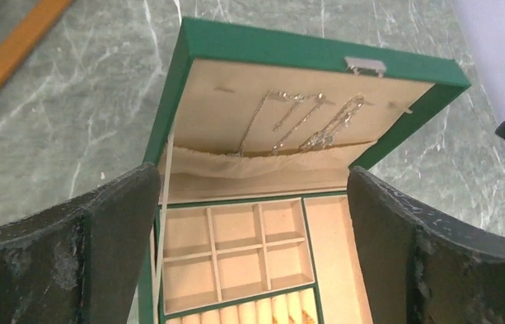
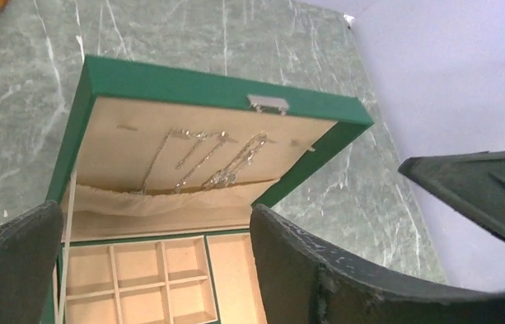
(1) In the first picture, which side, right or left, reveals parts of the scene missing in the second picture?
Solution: left
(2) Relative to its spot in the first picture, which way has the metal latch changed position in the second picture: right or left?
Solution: left
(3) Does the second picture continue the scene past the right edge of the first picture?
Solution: yes
